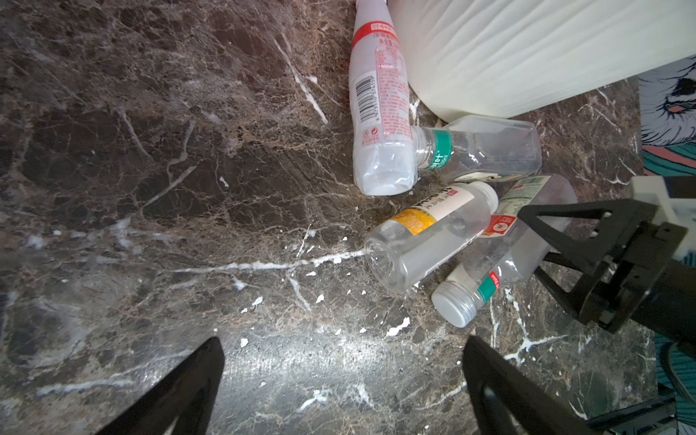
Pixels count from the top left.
What is the Euclidean distance from the gripper fingertips to the bottles at <425, 238> in inches? Answer: 5.3
